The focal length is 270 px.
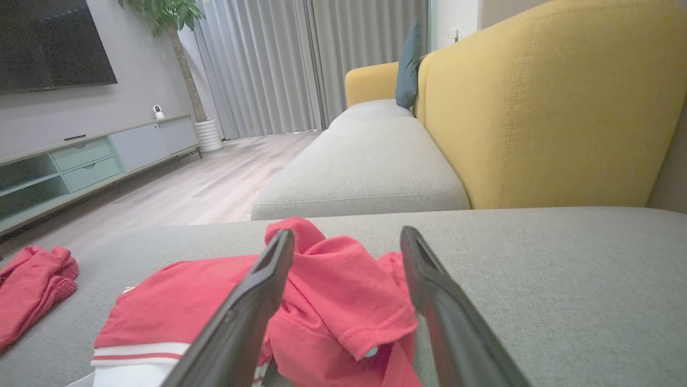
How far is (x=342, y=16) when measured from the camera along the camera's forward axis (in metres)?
3.165

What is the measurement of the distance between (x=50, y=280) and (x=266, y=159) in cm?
234.0

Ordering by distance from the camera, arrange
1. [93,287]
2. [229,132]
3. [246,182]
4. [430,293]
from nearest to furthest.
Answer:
[430,293] < [93,287] < [246,182] < [229,132]

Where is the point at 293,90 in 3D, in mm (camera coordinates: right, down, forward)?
(-699, -1725, 3627)

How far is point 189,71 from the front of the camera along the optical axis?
119.34 inches

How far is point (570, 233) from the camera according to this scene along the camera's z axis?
0.334 metres

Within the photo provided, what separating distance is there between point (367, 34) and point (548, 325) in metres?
3.794

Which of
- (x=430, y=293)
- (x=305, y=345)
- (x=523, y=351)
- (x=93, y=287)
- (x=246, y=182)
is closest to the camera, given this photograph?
(x=430, y=293)

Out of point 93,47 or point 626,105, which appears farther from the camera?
point 93,47

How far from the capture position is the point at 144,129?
91.10 inches

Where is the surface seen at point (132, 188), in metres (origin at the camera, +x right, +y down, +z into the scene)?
(-1.885, -0.239, 2.313)

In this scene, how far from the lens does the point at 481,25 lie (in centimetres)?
141.7

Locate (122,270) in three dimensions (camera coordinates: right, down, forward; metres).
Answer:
(-0.346, 0.087, 0.403)

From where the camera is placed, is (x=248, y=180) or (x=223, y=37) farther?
(x=223, y=37)

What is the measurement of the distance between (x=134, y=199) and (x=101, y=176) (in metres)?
0.288

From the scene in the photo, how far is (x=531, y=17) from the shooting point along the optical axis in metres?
0.431

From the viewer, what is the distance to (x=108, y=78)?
2270mm

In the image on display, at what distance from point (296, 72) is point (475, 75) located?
11.350ft

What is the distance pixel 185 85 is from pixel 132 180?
1.449m

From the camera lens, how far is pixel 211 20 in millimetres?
3383

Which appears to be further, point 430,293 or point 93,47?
point 93,47

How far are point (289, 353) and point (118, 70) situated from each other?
344.4 centimetres

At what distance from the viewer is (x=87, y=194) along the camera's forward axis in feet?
6.044
